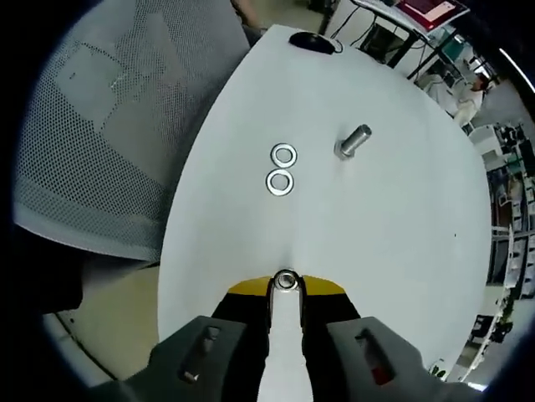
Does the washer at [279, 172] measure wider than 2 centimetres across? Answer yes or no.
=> yes
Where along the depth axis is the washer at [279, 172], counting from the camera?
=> 0.230 metres
